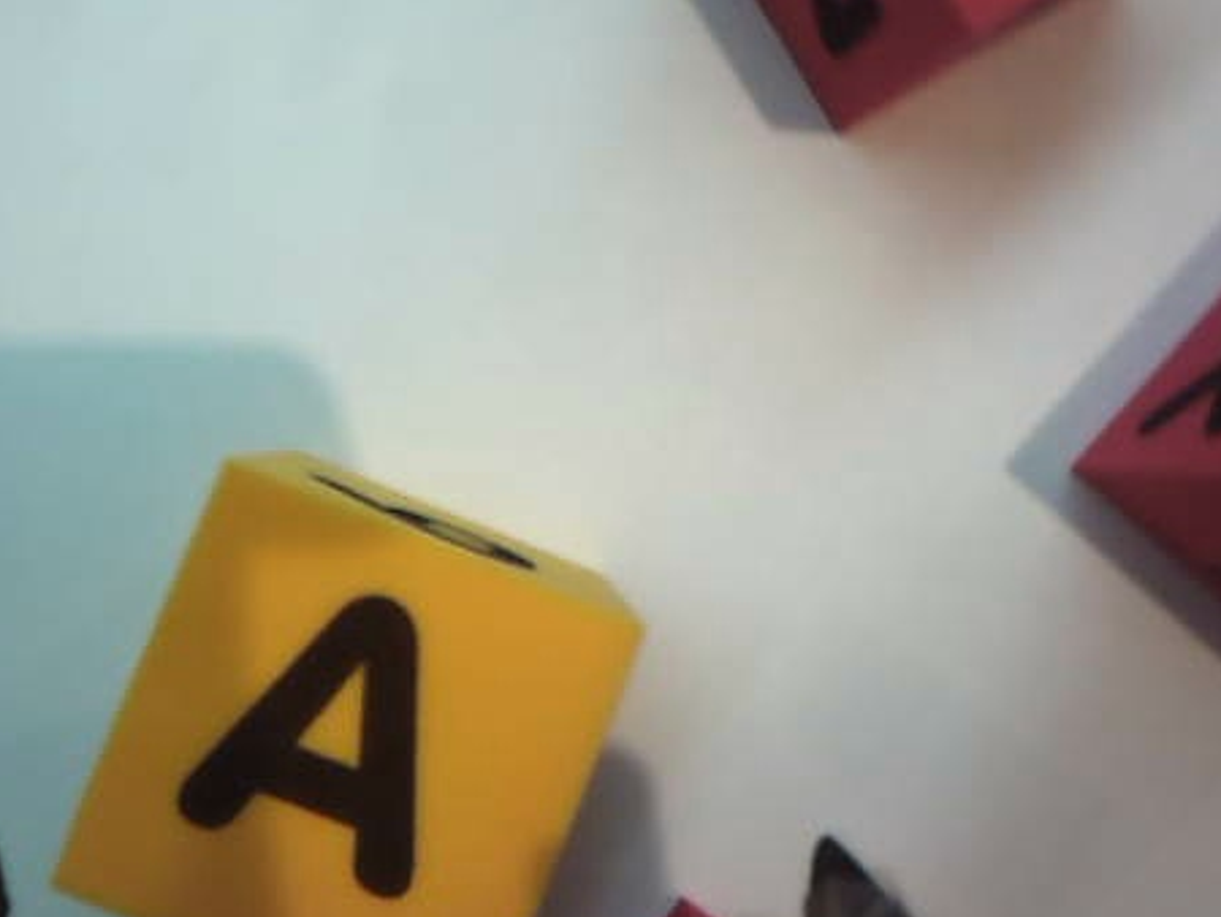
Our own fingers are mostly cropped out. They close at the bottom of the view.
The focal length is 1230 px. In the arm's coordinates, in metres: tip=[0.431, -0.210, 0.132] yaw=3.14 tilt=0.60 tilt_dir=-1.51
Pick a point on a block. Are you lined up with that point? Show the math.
Block: at (335, 793)
Spot straight below the gripper: (445, 775)
Offset right in the picture ≈ -0.012 m
Offset up in the picture ≈ -0.002 m
Picture right, in the arm's axes = (cos(yaw), sin(yaw)) = (cos(3.14), sin(3.14)) = (-1.000, 0.002)
Picture up, in the arm's axes = (-sin(yaw), cos(yaw)) = (-0.002, -1.000)
Move = offset right × picture right + offset up × picture up = -0.012 × (-1.000, 0.002) + (-0.002) × (-0.002, -1.000) = (0.012, 0.002) m
Goal = tip + move = (0.431, -0.210) + (0.012, 0.002) = (0.443, -0.208) m
Length of the move = √(0.012² + 0.002²) = 0.012 m
Lined up (within 0.02 m)? 0.012 < 0.02, so yes
